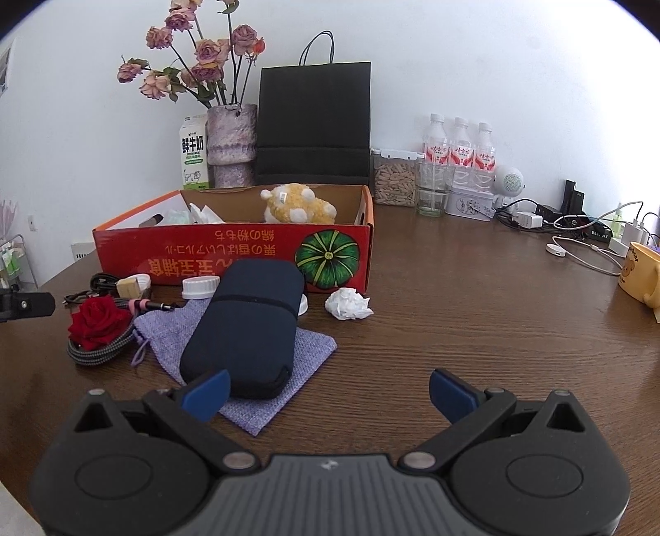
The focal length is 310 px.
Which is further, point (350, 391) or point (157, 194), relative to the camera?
point (157, 194)

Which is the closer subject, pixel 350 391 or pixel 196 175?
pixel 350 391

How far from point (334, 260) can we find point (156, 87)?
2.001ft

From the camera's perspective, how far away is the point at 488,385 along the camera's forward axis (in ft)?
0.63

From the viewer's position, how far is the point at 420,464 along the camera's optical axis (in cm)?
5.5

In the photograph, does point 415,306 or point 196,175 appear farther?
point 196,175

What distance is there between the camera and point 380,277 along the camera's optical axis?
0.34 m

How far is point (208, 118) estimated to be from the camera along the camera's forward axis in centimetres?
60.6

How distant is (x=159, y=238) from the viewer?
0.910ft

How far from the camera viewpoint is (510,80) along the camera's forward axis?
1.741ft

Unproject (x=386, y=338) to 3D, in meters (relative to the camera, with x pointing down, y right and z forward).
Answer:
(0.032, 0.045, 0.242)

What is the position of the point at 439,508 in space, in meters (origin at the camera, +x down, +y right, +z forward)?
(0.036, 0.019, 0.041)

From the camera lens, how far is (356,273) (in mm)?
285

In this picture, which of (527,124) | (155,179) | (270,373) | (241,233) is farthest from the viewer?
(155,179)

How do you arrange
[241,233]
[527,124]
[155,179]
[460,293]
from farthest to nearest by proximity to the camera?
1. [155,179]
2. [527,124]
3. [460,293]
4. [241,233]

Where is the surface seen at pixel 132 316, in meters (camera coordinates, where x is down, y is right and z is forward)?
(0.017, -0.180, 0.236)

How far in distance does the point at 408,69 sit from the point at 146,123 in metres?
0.78

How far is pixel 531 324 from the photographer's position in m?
0.26

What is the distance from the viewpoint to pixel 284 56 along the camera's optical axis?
58.5cm

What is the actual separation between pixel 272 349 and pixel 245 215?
1.207ft

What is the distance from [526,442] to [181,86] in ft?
2.63

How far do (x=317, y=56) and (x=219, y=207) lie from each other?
0.47 m

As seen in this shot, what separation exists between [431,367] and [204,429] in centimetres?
18.1
